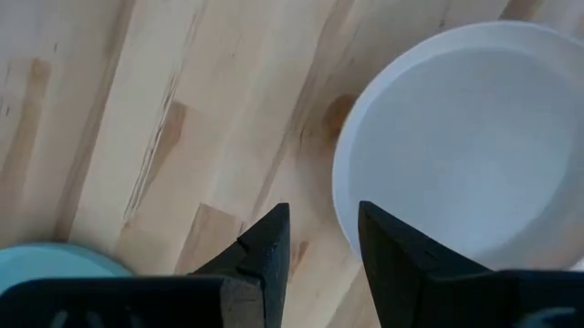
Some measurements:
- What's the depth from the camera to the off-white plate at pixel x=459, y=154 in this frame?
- approximately 8.1 in
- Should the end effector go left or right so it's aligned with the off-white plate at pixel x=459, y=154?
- right
